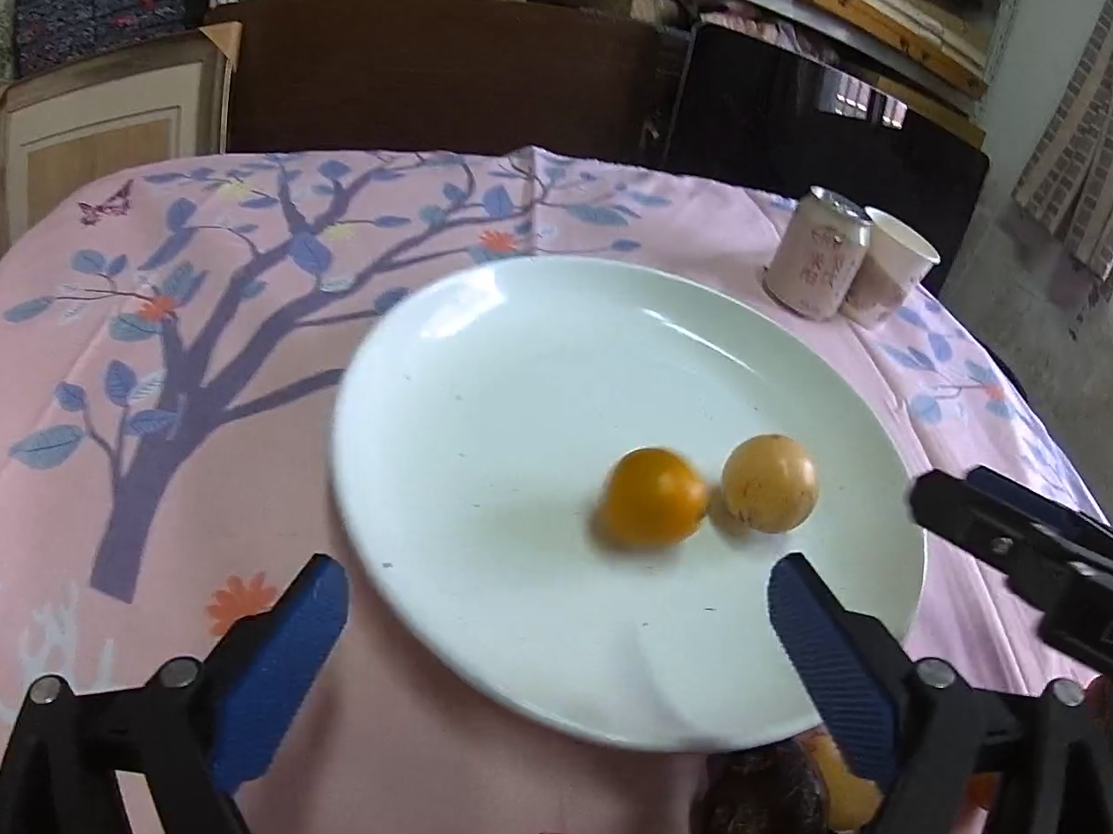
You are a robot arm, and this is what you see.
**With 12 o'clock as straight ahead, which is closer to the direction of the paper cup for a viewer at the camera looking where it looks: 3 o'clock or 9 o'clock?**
3 o'clock

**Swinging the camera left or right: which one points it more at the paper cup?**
right

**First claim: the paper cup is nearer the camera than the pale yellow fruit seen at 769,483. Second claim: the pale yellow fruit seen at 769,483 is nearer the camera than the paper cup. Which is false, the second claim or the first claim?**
the first claim

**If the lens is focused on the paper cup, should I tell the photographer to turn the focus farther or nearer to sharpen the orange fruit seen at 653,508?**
nearer

